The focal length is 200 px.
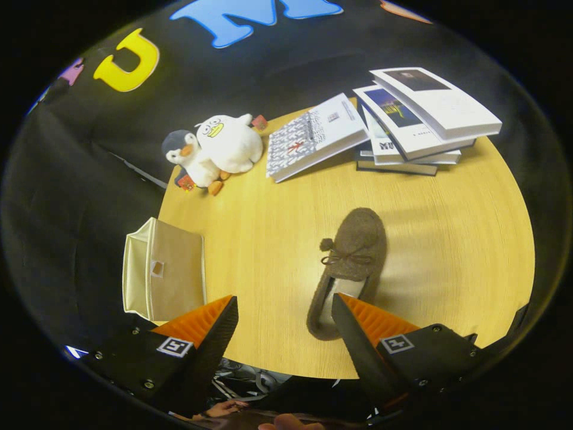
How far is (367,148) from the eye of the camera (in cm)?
33.4

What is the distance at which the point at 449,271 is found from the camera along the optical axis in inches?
8.72

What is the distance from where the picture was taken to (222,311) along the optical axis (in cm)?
11.2

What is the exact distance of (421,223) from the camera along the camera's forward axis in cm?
27.9

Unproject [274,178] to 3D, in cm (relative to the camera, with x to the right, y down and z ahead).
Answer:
(-2.8, -9.8, 44.9)

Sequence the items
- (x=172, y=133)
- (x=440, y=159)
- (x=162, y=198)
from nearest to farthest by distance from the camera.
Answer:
(x=440, y=159) → (x=172, y=133) → (x=162, y=198)

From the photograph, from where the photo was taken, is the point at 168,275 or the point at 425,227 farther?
the point at 168,275

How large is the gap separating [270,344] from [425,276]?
324 millimetres

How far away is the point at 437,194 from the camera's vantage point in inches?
11.03

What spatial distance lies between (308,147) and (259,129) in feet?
0.687

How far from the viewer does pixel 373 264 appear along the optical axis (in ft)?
0.837

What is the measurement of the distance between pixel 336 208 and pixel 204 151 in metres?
0.376

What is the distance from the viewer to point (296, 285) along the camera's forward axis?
13.62 inches

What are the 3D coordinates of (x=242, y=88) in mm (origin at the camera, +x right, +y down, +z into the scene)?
(-130, -441, 462)

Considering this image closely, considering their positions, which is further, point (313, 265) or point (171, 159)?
point (171, 159)

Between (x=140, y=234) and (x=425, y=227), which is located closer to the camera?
(x=425, y=227)

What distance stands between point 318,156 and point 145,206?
1.050 meters

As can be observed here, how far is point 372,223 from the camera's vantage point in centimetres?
27.2

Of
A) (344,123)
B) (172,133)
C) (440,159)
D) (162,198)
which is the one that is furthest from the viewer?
(162,198)

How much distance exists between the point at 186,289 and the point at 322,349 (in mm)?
333

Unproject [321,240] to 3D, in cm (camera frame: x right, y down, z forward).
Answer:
(6.6, 5.6, 36.0)

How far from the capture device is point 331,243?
0.345m

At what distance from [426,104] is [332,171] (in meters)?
0.270
